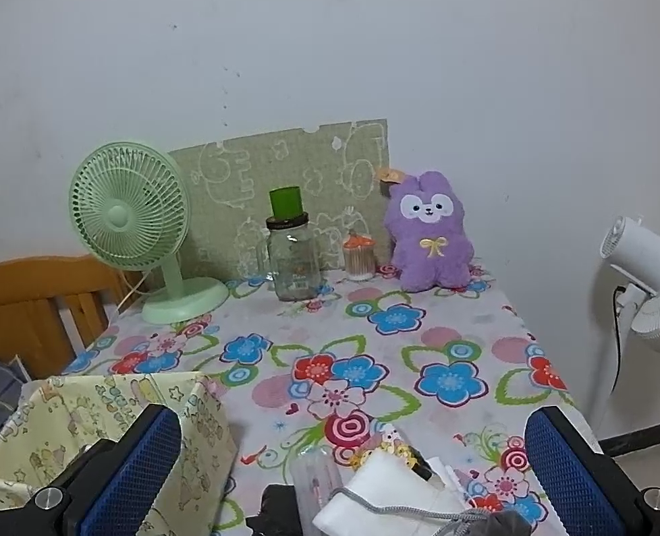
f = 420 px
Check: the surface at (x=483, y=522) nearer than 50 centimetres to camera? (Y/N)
Y
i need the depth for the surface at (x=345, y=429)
I'd estimate 39.4 centimetres.
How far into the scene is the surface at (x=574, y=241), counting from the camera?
Roughly 77.6 centimetres.
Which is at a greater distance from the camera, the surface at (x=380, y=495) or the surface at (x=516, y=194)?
Looks like the surface at (x=516, y=194).
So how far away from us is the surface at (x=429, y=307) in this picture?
Roughly 62.1 centimetres.
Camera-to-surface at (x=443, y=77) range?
About 69.8 centimetres from the camera.
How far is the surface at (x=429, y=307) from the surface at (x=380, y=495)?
The distance is about 40.8 centimetres.
